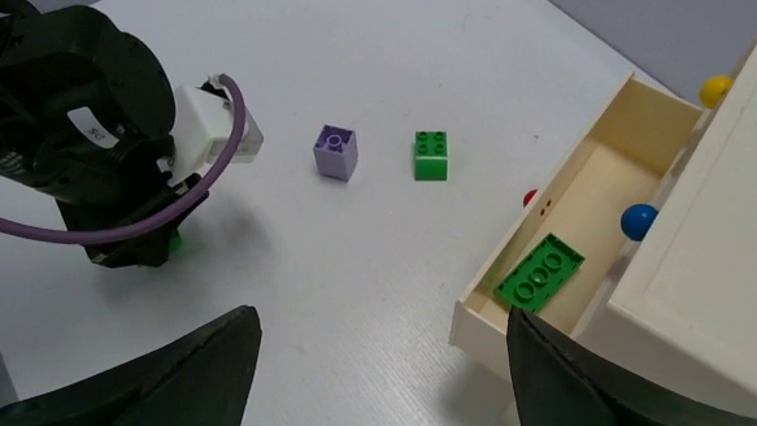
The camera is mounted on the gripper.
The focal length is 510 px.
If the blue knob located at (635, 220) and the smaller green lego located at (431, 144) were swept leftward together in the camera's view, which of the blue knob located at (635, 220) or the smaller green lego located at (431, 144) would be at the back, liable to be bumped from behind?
the blue knob
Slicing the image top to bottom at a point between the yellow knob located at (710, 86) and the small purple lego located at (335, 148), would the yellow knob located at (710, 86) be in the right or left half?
right
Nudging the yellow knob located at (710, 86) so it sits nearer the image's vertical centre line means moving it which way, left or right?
left
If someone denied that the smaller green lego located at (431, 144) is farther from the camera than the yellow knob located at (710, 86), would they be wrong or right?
wrong
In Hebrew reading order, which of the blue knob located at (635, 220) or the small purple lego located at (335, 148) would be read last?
the small purple lego
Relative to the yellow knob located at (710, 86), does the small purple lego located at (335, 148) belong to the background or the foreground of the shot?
the background
